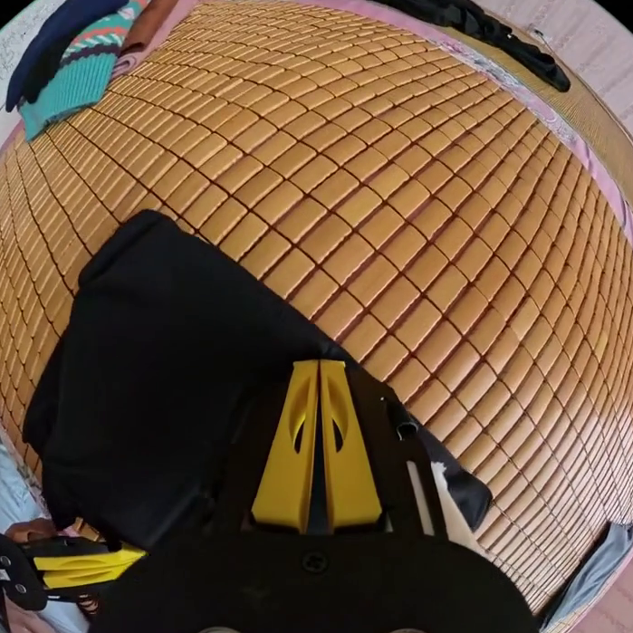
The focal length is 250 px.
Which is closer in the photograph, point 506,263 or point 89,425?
point 89,425

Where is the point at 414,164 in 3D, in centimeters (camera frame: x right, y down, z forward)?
(8.5, -13.7, 19.8)

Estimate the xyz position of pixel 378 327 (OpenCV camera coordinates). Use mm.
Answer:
(44, 7, 178)

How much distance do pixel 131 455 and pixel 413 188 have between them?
0.311 metres

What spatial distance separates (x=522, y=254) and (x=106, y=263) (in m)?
0.360

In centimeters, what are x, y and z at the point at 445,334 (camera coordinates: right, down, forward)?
(9.7, 1.1, 17.8)

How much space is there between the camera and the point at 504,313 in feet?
0.591

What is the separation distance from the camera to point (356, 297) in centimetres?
18.1

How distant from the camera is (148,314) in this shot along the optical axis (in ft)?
0.535

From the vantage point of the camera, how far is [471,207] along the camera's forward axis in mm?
192

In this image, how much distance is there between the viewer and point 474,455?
0.540 ft

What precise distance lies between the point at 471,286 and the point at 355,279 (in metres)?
0.096

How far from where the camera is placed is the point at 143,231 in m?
0.174

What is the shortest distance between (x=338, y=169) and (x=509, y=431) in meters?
0.264

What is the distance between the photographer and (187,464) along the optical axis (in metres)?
0.147

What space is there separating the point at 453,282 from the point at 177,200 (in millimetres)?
233

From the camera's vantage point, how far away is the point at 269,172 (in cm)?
19.2

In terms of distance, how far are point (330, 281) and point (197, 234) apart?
109 millimetres

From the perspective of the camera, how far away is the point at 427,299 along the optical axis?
7.17 inches
